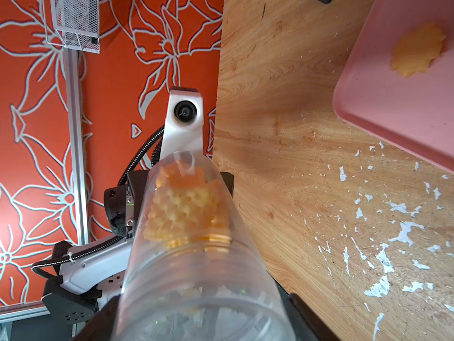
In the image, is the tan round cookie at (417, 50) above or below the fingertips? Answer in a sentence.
The tan round cookie at (417, 50) appears above the fingertips in the image.
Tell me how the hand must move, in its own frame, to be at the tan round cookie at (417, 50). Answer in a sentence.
Measured from the fingertips in the gripper's frame, the tan round cookie at (417, 50) lies 20.6cm right, 10.3cm up and 18.2cm forward.
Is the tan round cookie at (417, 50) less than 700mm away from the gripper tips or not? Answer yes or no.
yes
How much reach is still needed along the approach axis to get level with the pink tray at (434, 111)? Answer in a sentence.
Moving straight along its axis, the tool tip reaches the level of the pink tray at (434, 111) after 15.7cm.
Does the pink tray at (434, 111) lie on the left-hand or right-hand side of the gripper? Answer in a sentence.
The lateral correction needed for the pink tray at (434, 111) is to the right.
